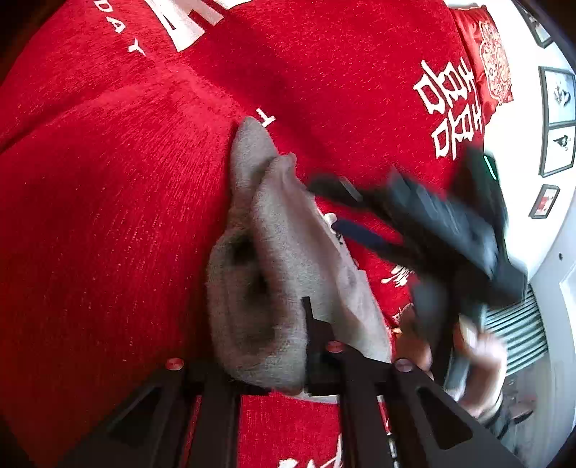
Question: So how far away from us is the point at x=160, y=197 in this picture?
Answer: approx. 4.0 in

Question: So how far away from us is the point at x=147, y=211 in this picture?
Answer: approx. 3.6 in

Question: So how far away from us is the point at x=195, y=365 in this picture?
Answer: approx. 2.9 in

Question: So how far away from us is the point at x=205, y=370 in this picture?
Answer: approx. 2.8 in

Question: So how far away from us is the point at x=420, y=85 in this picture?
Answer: approx. 11.3 in

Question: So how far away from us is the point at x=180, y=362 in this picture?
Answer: approx. 2.7 in

